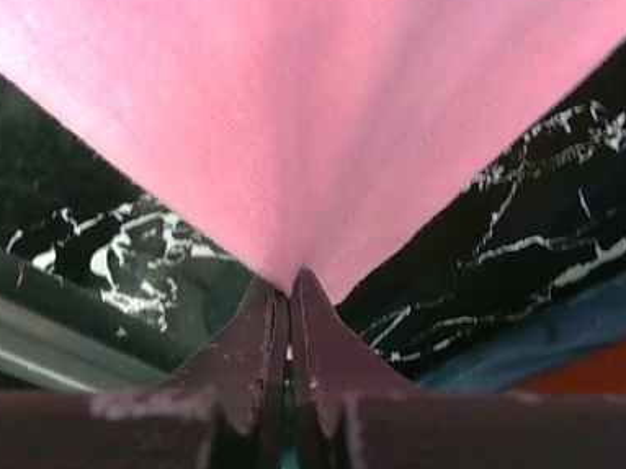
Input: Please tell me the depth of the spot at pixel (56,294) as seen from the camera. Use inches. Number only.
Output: 8.6
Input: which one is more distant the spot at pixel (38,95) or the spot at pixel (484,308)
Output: spot at pixel (484,308)
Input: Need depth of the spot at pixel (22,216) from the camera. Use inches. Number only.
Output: 7.0
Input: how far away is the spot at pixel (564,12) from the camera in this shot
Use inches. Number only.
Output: 6.1
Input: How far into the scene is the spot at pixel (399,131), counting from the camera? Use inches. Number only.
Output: 6.3
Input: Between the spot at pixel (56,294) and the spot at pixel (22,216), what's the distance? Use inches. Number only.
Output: 1.9
